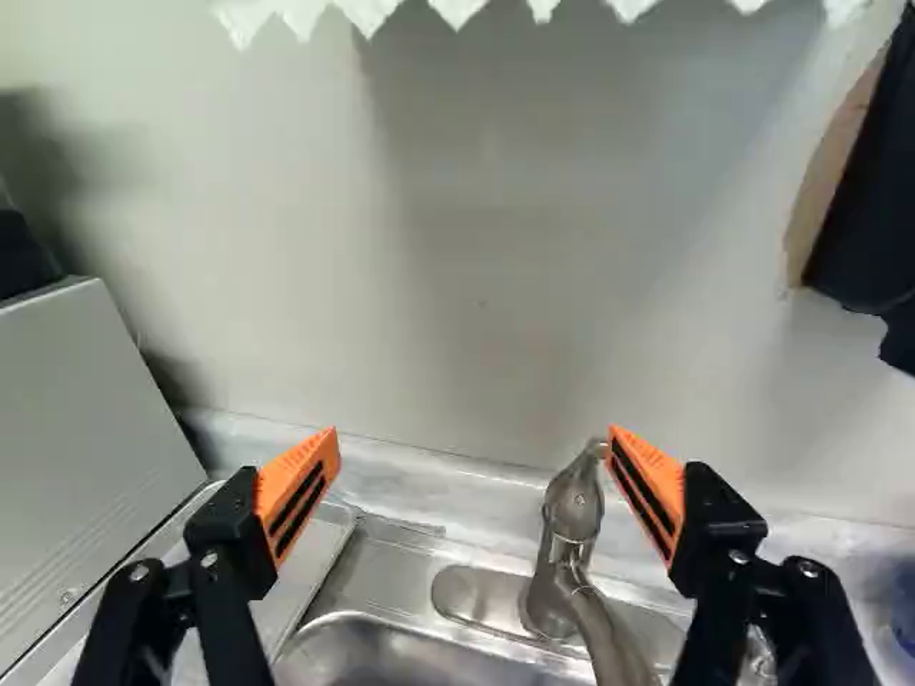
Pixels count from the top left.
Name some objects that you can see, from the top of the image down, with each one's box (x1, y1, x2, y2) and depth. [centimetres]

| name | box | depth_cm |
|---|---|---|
| metal faucet | [522, 439, 661, 686] | 25.1 |
| stainless steel sink | [274, 517, 689, 686] | 36.2 |

